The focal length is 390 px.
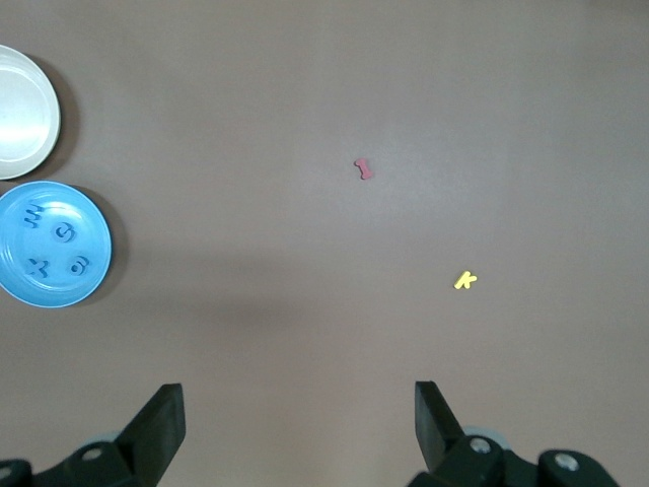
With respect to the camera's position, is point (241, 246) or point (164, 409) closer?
point (164, 409)

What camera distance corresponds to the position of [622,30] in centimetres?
60.1

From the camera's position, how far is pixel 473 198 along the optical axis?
626mm

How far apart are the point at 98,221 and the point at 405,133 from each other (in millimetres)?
500

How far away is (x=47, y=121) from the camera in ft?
1.995

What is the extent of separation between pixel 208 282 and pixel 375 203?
0.983 feet

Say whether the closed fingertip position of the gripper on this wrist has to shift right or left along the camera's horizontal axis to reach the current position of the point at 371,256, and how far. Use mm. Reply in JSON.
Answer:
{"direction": "right", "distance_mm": 83}

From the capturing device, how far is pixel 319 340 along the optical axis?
0.647 m

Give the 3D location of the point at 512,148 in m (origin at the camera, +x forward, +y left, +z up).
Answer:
(0.619, -0.294, 0.153)

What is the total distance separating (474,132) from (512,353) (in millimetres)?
368

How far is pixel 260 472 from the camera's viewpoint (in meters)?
0.669

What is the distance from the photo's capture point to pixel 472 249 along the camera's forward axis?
0.633 m

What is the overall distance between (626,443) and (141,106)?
978 mm

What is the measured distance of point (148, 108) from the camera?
0.613 metres

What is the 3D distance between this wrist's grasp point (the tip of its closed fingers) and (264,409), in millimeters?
548

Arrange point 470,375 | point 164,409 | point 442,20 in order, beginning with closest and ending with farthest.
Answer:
point 164,409 < point 442,20 < point 470,375

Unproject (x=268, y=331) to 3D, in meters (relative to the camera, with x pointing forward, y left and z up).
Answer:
(0.646, 0.097, -0.142)

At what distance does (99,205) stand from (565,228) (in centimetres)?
75.2

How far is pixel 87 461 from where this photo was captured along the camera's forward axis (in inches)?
3.91

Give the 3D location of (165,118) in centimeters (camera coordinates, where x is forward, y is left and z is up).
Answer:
(61.5, 25.4, 20.0)

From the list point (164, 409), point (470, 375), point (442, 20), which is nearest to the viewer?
point (164, 409)

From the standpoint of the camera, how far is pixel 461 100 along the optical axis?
61.2 cm

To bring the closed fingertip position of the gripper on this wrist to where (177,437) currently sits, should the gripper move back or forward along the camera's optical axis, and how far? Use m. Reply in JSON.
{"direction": "back", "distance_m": 0.023}

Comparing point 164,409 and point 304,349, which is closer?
point 164,409

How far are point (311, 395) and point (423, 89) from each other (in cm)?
52.6

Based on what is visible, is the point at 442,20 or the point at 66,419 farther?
the point at 66,419

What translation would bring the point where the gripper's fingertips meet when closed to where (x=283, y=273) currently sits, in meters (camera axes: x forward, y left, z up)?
(0.473, 0.060, 0.014)
